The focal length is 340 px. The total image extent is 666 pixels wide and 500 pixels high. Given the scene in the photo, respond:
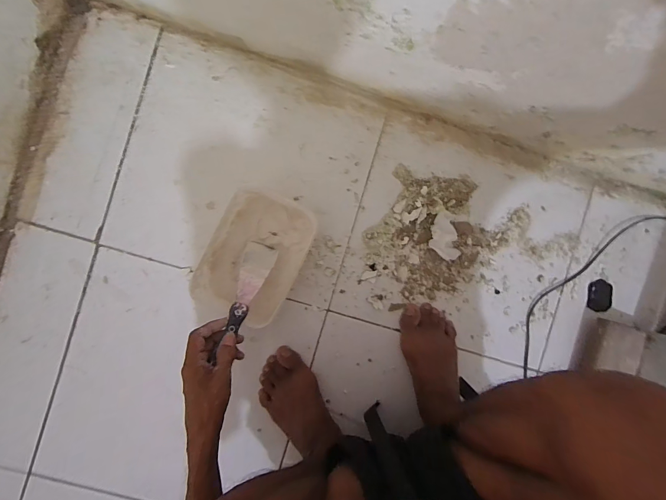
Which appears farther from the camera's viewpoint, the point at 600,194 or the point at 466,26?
the point at 600,194

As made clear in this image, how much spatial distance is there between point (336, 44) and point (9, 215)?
595 mm

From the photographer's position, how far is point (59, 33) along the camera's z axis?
0.547 m

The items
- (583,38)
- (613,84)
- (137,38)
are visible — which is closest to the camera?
(583,38)

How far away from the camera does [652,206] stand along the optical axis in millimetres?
625

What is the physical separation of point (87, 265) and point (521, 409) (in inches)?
25.39

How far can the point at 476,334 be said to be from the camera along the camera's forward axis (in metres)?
0.610

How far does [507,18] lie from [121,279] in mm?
650

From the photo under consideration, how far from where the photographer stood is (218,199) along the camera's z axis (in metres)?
0.573

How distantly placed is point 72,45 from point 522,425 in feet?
2.648

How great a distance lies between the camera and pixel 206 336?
45.5cm

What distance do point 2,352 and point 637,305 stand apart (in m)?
1.124

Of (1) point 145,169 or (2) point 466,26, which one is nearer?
(2) point 466,26

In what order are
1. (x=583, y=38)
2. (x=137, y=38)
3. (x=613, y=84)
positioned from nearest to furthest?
(x=583, y=38) → (x=613, y=84) → (x=137, y=38)

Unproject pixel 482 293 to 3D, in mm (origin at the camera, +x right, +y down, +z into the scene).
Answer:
(268, 78, 607)

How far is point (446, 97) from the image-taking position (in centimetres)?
52.0

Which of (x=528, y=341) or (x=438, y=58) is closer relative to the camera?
(x=438, y=58)

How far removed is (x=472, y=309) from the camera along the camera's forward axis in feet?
1.993

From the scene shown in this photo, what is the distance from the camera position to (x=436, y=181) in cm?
58.9

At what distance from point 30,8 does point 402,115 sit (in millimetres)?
591

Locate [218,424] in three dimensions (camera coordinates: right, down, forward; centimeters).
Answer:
(-14.4, 21.9, 42.6)

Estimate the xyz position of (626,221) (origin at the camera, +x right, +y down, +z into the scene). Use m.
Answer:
(0.519, -0.050, 0.600)

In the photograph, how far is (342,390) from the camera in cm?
59.4
